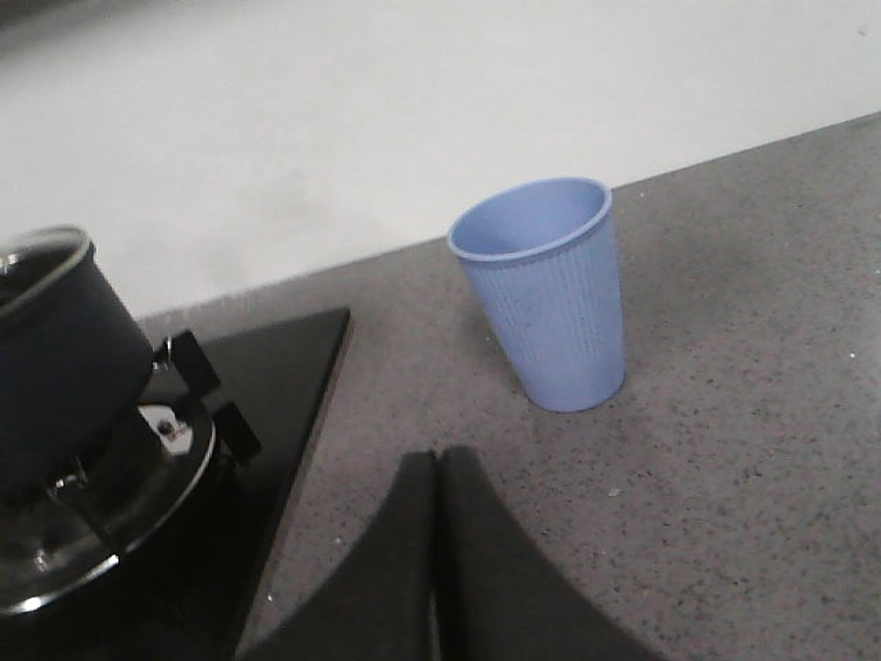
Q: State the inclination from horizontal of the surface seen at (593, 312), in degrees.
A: 82
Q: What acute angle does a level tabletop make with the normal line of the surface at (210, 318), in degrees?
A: 90
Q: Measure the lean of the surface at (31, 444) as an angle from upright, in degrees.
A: 4
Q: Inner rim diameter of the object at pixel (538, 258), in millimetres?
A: 77
